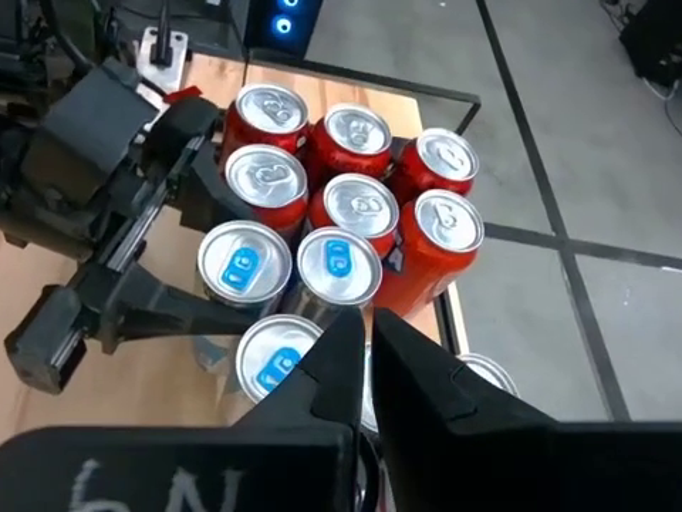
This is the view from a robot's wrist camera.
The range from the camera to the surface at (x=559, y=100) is 2447 millimetres.
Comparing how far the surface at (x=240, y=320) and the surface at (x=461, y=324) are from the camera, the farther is the surface at (x=461, y=324).
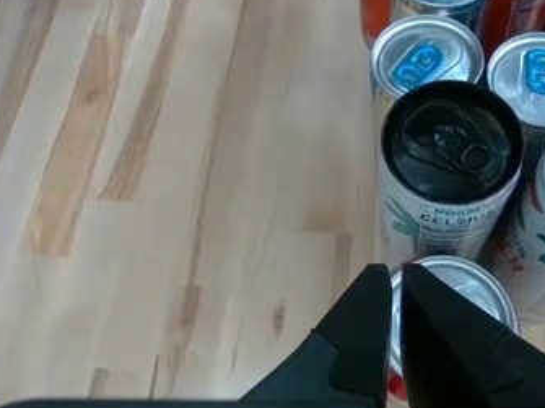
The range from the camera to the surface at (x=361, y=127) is 439 millimetres.
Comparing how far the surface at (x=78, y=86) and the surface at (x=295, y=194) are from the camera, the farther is the surface at (x=78, y=86).
